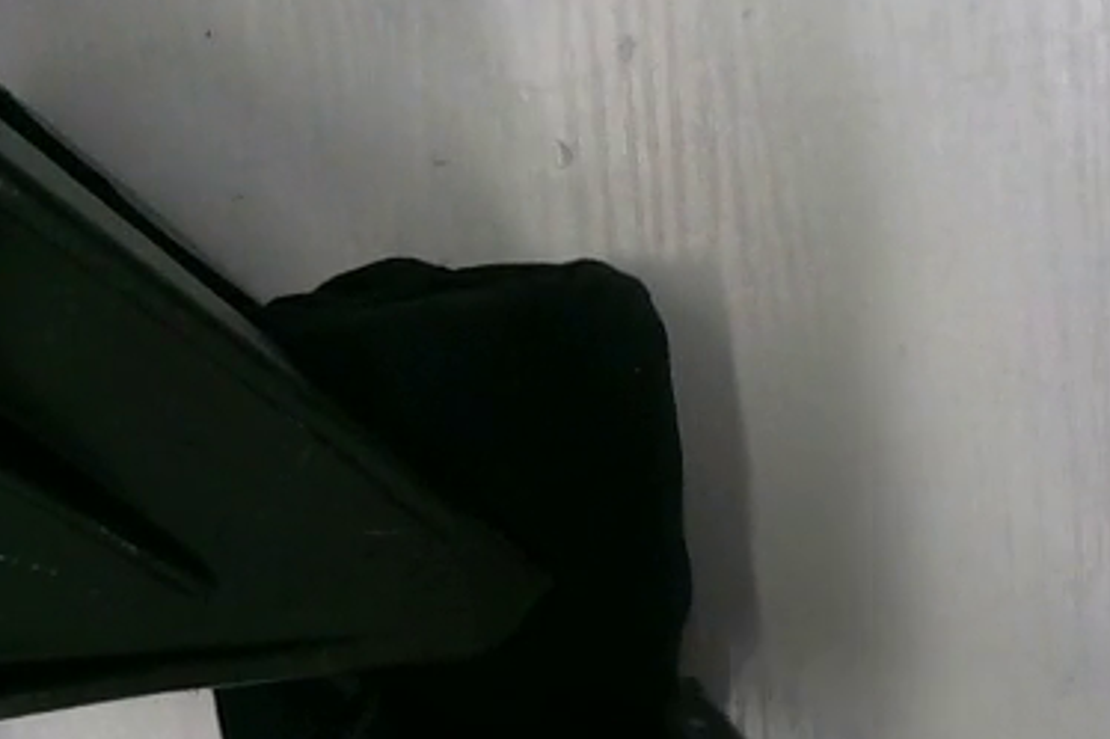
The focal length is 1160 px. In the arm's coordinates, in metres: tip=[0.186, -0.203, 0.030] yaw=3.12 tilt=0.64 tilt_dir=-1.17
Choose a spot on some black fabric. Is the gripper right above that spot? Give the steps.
Black fabric: at (517, 384)
Going straight down, the gripper lands at: (543, 687)
Gap right in the image ≈ 0.001 m
Gap up in the image ≈ 0.042 m
Image right, in the arm's axes = (cos(yaw), sin(yaw)) = (cos(3.12), sin(3.12)) = (-1.000, 0.022)
Image up, in the arm's axes = (-sin(yaw), cos(yaw)) = (-0.022, -1.000)
Move = gap right × image right + gap up × image up = 0.001 × (-1.000, 0.022) + 0.042 × (-0.022, -1.000) = (-0.002, -0.042) m
Target = tip + move = (0.186, -0.203) + (-0.002, -0.042) = (0.184, -0.245) m
Length of the move = √((-0.002)² + (-0.042)²) = 0.042 m
Lined up (within 0.02 m)? 0.042 ≥ 0.02, so no
